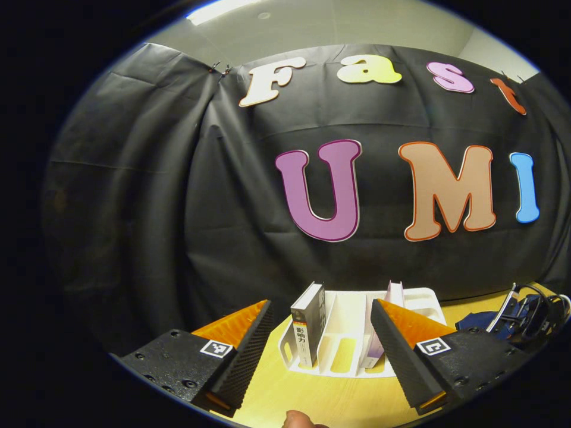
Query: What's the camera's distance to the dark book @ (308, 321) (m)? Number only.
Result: 0.325
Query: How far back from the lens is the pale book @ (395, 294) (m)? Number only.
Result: 0.321
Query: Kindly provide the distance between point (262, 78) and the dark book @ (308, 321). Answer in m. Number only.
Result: 0.990
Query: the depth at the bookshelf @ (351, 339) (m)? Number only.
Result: 0.403
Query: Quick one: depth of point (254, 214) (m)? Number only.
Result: 0.650
